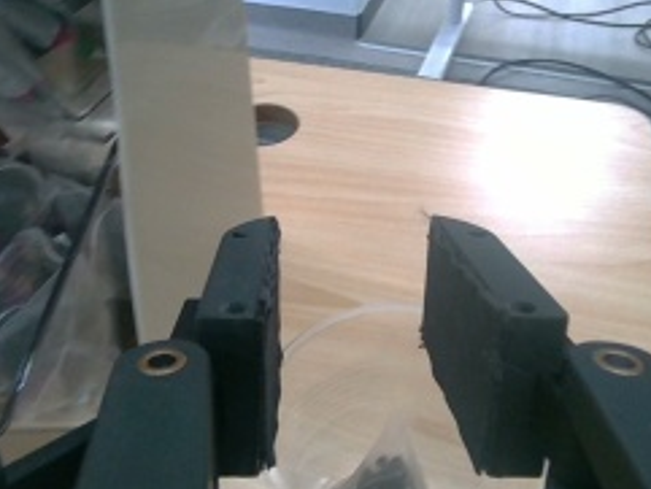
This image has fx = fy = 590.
Could you tell me how far apart pixel (1,217) and pixel (449,95) really are? [centimetres] Format: JSON

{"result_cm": 30.3}

Estimate how far pixel (182,128) lies from pixel (538,222) in the physical scene. [centimetres] Format: JSON

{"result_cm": 20.8}

Could you work out the distance between pixel (609,44) and pixel (141,190)? [centimetres] Format: JSON

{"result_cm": 189.8}

Is the separation between pixel (449,95) and the camera under 20cm? Format: JSON

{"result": false}

Next: depth of pixel (1,217) minus depth of pixel (141,190). [centimetres] Format: JSON

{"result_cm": 3.5}

Camera-to-pixel (425,466) range? [centimetres] Format: JSON

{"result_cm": 23.1}

